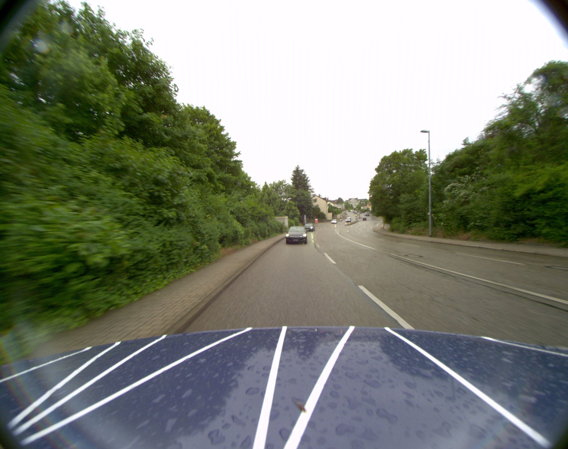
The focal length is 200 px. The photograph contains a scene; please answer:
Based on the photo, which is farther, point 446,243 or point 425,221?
point 425,221

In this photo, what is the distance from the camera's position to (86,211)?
13.6 feet

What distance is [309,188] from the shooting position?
7772 centimetres

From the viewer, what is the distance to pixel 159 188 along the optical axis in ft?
20.7

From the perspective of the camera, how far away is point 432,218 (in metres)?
20.0

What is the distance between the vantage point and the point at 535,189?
408 inches

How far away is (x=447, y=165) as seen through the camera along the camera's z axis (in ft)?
71.6

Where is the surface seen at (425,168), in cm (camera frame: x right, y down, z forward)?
(2307, -962, 3288)

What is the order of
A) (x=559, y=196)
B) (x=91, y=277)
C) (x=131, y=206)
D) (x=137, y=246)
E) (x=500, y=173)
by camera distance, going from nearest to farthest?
(x=91, y=277), (x=137, y=246), (x=131, y=206), (x=559, y=196), (x=500, y=173)

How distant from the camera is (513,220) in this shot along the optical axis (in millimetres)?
11950

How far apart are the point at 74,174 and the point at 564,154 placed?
22.5 metres

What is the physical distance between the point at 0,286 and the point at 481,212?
69.8 feet

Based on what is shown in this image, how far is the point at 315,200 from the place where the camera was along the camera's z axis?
76220mm

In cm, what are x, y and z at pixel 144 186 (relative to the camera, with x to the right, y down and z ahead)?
(-408, -116, 580)

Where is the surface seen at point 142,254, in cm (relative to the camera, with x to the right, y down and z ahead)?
(-326, 64, 454)

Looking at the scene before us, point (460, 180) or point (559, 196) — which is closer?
point (559, 196)

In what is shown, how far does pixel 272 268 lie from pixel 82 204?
5.61 metres

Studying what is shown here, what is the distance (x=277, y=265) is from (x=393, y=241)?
492 inches

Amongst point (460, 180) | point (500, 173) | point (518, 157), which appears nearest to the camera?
point (518, 157)

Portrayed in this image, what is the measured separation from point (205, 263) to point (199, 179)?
11793mm

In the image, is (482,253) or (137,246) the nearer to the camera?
(137,246)

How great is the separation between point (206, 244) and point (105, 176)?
141 inches

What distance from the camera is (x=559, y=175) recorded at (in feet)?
31.2
